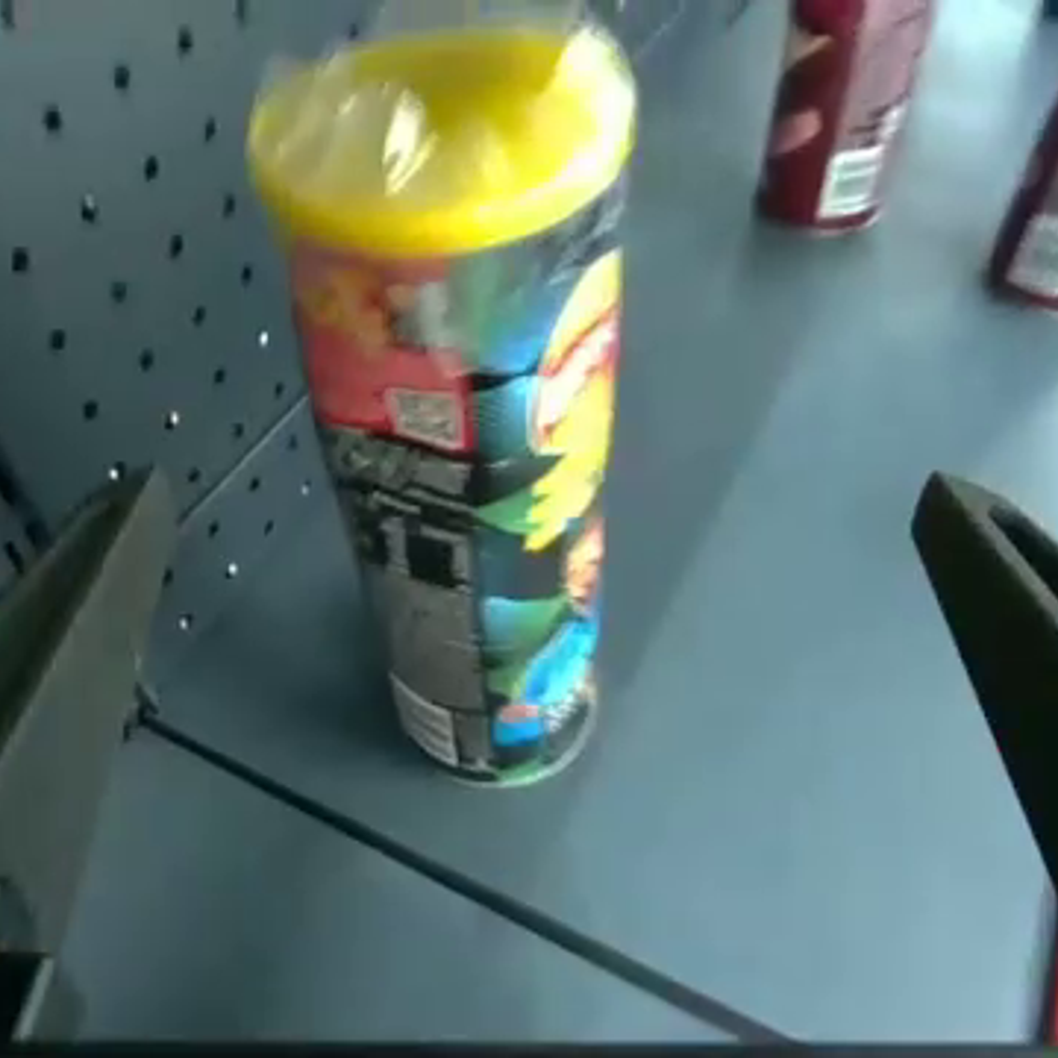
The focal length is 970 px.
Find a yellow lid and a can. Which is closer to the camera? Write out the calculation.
Yellow lid: at (436, 142), depth ≈ 17.1 cm
Can: at (862, 121), depth ≈ 46.5 cm
Comparison: 17.1 < 46.5
Closer to the camera: yellow lid
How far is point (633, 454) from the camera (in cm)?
41.9
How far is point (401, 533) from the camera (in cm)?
23.0
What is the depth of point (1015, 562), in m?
0.10
